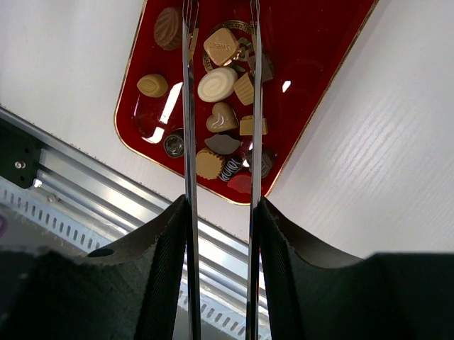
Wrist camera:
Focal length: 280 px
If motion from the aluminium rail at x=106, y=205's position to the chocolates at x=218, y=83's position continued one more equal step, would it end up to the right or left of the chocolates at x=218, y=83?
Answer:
Right.
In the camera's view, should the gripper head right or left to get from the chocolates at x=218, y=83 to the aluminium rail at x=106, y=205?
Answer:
Left.
